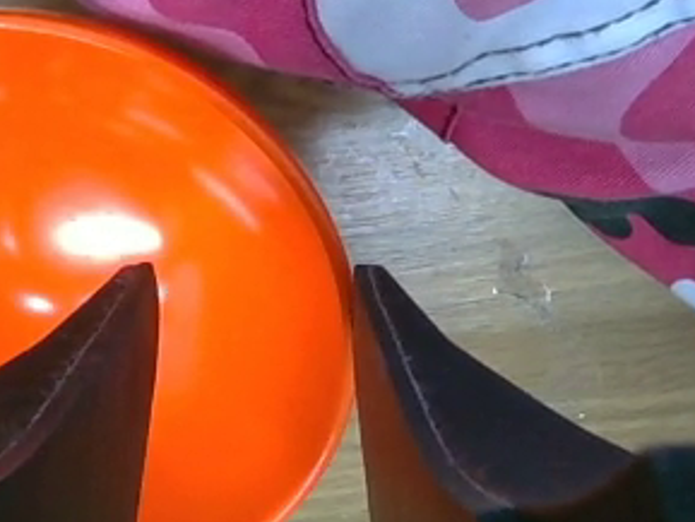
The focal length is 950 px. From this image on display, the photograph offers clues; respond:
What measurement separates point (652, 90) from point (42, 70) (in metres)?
0.10

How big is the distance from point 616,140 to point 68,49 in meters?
0.09

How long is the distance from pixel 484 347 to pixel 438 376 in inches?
5.11

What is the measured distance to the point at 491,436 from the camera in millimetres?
83

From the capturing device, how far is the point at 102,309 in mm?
122

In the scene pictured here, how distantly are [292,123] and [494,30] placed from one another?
3.12 inches

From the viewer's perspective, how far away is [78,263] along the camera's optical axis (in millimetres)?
189

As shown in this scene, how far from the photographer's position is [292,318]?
172 millimetres

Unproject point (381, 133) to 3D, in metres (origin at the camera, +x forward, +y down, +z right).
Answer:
(0.201, -0.027, 0.007)

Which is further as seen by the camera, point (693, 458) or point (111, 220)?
point (111, 220)

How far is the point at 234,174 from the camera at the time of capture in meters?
0.17

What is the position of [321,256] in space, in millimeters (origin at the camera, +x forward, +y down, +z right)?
(160, -1, -5)

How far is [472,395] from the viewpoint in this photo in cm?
9.4

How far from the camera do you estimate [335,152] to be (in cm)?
20.2

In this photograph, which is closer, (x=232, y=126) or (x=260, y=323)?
(x=232, y=126)

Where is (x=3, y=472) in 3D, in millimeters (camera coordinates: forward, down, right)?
(73, 16, -26)

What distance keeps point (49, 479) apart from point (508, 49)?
0.08m

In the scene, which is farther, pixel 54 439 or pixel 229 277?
pixel 229 277

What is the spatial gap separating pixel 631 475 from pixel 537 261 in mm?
182

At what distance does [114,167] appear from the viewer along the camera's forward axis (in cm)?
17.7

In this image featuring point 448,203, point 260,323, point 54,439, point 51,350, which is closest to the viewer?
point 54,439

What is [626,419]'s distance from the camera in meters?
0.24

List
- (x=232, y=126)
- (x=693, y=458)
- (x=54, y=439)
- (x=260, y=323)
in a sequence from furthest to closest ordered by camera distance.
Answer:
(x=260, y=323), (x=232, y=126), (x=54, y=439), (x=693, y=458)
